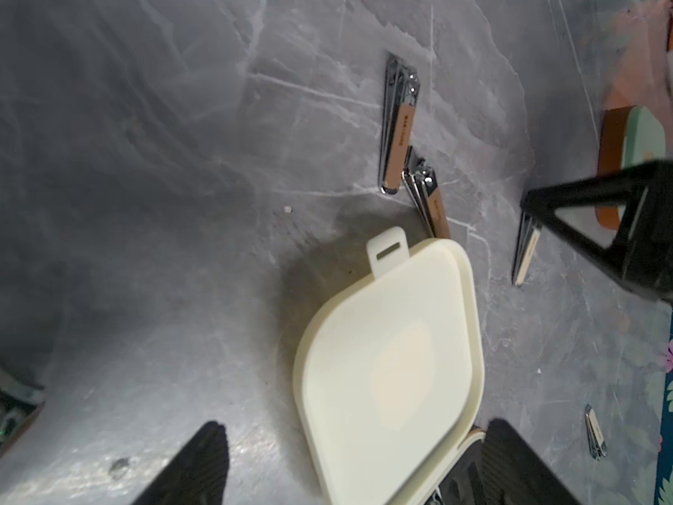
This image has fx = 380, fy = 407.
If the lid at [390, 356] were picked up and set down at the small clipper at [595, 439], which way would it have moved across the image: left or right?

Right

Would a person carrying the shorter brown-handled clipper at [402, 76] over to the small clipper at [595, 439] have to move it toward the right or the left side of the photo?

Right

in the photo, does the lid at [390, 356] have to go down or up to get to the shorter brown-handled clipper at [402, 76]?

Up

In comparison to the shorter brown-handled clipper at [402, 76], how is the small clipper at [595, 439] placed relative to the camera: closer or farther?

Farther

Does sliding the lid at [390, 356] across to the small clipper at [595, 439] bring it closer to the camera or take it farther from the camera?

Farther

